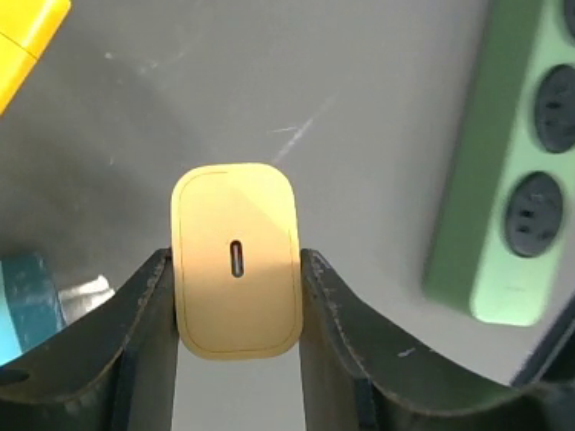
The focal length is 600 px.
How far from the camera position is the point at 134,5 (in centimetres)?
19.1

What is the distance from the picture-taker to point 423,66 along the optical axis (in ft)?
0.832

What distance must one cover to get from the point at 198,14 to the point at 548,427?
19.1 centimetres

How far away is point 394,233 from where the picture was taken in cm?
26.4

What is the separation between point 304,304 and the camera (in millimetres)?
132

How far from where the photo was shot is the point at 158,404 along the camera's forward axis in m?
0.111

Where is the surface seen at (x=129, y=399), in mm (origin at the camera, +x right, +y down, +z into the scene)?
(-22, 26, 83)

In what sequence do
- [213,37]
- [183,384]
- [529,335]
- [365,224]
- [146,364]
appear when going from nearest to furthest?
1. [146,364]
2. [213,37]
3. [183,384]
4. [365,224]
5. [529,335]

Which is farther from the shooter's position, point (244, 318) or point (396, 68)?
point (396, 68)

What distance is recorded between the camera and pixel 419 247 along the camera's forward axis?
0.273 meters

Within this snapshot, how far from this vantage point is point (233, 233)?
0.134m

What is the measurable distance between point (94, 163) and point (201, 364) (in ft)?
0.291

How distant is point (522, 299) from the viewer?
0.267 metres

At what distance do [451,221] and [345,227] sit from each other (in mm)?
50

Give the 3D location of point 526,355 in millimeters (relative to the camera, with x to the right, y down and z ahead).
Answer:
(124, 72, 325)

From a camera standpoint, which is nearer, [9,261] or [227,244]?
[227,244]

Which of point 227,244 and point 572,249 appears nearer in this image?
point 227,244

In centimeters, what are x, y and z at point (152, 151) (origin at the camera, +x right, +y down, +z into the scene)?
(-4.7, -2.2, 20.4)

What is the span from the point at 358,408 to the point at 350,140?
18.2cm

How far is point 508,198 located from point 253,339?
0.518ft

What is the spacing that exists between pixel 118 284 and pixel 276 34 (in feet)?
0.350

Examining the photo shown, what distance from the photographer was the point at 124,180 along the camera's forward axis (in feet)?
0.661

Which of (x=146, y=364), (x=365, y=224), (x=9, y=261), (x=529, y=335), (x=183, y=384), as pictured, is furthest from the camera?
(x=529, y=335)
